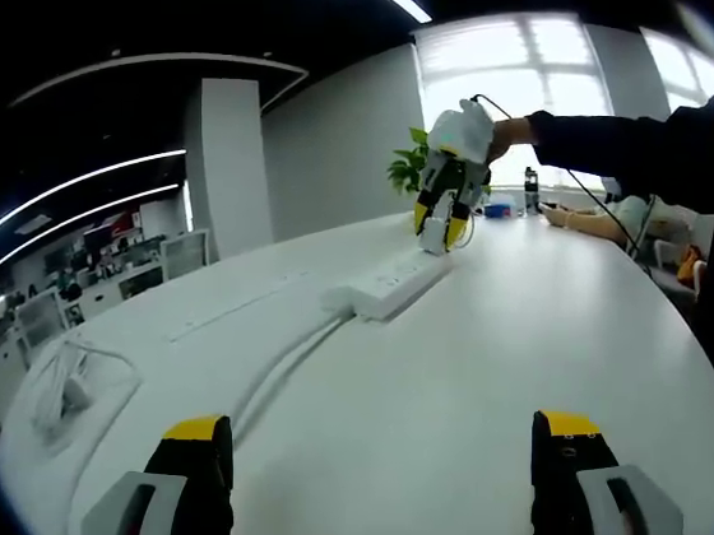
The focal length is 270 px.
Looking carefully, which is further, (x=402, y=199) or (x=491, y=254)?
(x=402, y=199)

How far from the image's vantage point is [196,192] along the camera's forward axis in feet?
8.062

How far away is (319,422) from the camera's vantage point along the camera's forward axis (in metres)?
0.142

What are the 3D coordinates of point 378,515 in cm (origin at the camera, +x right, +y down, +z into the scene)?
(0.7, 10.5, 7.9)

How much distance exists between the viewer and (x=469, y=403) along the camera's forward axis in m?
0.138

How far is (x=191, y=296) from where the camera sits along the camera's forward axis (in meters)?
0.484

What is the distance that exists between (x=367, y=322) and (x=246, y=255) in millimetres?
706

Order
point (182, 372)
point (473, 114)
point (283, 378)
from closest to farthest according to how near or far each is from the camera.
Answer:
point (283, 378)
point (182, 372)
point (473, 114)

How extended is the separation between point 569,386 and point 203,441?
0.203 m

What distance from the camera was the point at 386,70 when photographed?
2.222 metres

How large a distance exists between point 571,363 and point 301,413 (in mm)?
196

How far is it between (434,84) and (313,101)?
1.490 meters

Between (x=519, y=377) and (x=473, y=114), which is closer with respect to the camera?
(x=519, y=377)

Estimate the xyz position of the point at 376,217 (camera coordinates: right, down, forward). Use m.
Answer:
(0.198, -0.518, 2.740)

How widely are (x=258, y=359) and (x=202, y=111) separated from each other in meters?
2.979

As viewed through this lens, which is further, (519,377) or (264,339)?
(264,339)

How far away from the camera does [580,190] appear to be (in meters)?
1.530

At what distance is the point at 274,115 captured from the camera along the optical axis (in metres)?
3.251

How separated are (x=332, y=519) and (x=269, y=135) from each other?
4059mm

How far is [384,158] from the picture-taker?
251.6 centimetres

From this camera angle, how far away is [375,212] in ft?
8.949

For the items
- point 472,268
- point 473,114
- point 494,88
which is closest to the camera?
point 473,114

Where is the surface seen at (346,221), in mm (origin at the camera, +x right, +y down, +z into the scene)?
(-124, -520, 2993)
